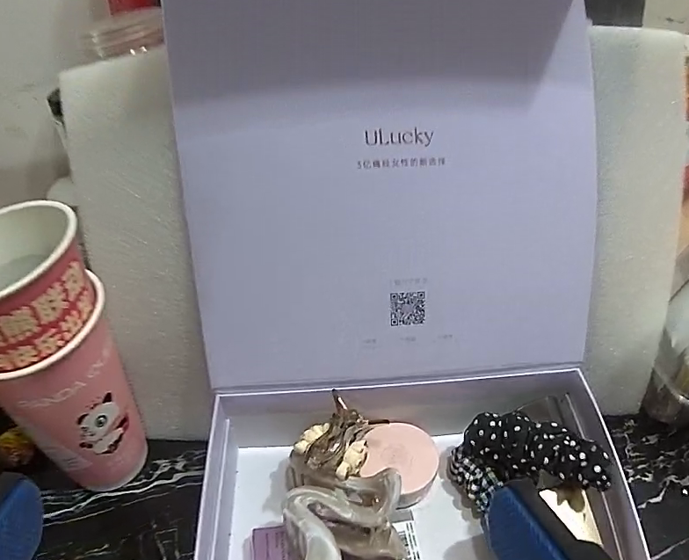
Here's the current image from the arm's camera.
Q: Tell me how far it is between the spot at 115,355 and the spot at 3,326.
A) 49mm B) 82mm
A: B) 82mm
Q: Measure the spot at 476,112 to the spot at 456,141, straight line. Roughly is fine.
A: 19mm
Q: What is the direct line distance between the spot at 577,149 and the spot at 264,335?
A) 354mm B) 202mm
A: B) 202mm
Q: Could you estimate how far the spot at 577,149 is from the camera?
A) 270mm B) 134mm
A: A) 270mm
